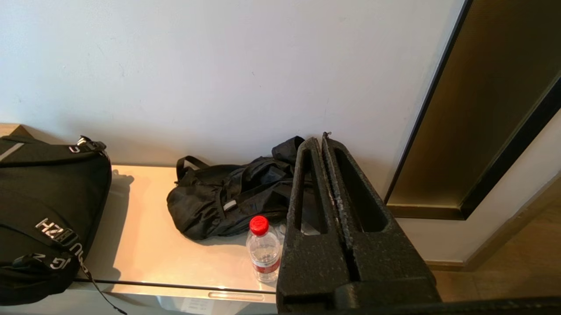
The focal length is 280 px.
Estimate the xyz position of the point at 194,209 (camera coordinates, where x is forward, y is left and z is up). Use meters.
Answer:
(0.671, 0.206, -0.116)

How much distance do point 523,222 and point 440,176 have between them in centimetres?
48.2

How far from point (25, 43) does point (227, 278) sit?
0.691 meters

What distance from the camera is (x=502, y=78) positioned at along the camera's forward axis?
0.611 metres

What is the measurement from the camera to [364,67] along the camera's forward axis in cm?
60.2

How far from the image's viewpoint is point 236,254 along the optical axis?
2.240ft

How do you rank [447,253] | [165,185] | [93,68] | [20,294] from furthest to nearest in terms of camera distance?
[447,253] → [165,185] → [93,68] → [20,294]

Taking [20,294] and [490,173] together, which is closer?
[20,294]

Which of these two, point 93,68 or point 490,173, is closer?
point 93,68

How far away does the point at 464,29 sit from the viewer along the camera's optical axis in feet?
1.739

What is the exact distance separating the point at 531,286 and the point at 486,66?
135.9 centimetres

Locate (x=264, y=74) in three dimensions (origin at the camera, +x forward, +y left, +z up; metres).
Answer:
(0.633, 0.037, 0.193)

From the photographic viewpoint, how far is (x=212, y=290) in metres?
0.634

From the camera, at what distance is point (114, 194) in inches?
32.36

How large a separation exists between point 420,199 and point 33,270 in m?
1.058

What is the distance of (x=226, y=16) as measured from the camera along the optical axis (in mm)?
545

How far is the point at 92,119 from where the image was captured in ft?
2.540
